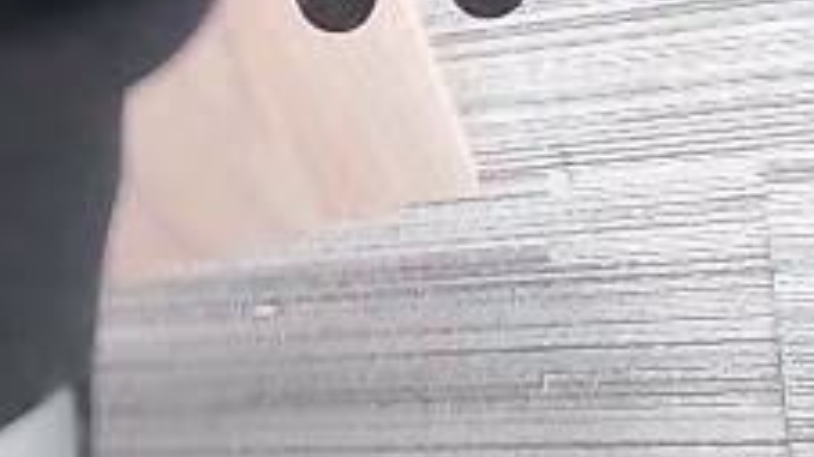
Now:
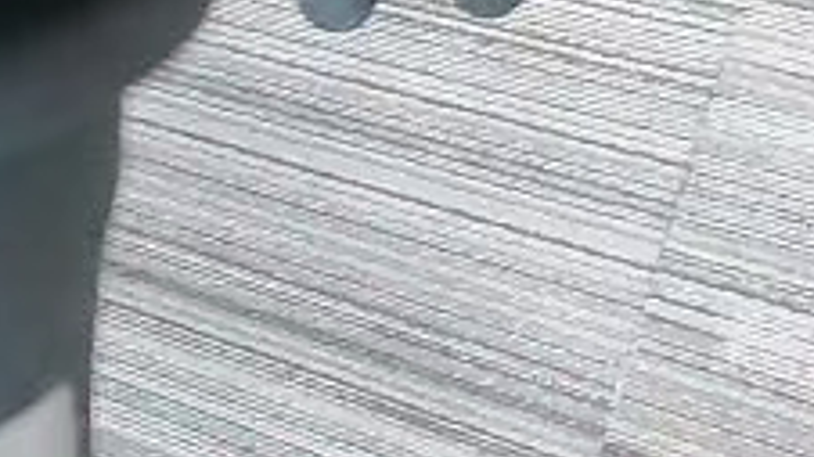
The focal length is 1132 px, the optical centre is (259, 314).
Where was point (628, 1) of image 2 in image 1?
[657, 222]
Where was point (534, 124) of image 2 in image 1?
[616, 344]
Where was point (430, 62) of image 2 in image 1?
[501, 320]
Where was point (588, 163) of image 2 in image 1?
[680, 364]
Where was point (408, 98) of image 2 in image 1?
[492, 355]
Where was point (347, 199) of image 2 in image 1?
out of view
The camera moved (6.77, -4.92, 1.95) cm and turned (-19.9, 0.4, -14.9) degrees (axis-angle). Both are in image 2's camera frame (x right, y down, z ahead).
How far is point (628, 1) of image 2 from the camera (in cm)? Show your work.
Match in image 1: (657, 222)
Lens distortion: small
Without the rotation = (657, 222) rotated by (19.9, -0.4, 14.9) degrees = (743, -79)
Parallax in x = 743 - 628 = 115 px
Pixels from centre = 743 - 259 = 484 px
Depth = (focal length * move right - pixels from centre * move ahead) / parallax = (1132 * 6.77 - 484 * 1.95) / 115 = (7663.64 - 943.8) / 115 = 6719.84 / 115 = 58.4 cm
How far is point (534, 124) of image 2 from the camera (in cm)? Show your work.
Match in image 1: (616, 344)
Lens distortion: small
Without the rotation = (616, 344) rotated by (19.9, -0.4, 14.9) degrees = (653, 39)
Parallax in x = 653 - 534 = 119 px
Pixels from centre = 653 - 259 = 394 px
Depth = (focal length * move right - pixels from centre * move ahead) / parallax = (1132 * 6.77 - 394 * 1.95) / 119 = (7663.64 - 768.3) / 119 = 6895.34 / 119 = 57.9 cm
